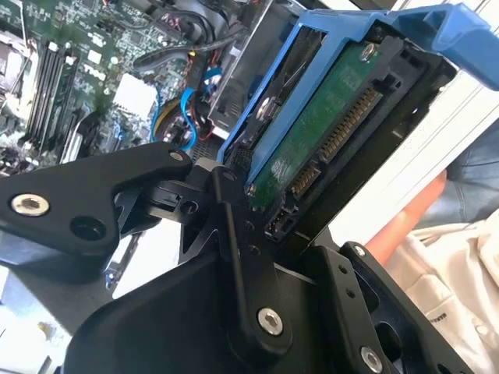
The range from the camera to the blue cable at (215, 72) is 30.6 cm.
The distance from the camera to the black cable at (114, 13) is 34.5 cm.
